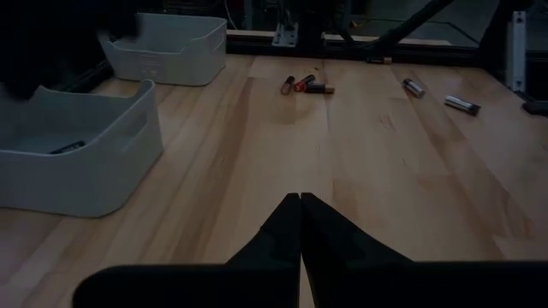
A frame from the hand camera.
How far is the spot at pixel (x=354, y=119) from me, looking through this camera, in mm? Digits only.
401
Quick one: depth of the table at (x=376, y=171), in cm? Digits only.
31.5
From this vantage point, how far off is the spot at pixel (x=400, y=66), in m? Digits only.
0.564
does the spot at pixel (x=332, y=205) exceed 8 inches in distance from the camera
yes
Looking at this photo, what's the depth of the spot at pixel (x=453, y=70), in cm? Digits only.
55.5
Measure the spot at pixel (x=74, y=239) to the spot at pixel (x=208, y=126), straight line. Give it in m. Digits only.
0.199
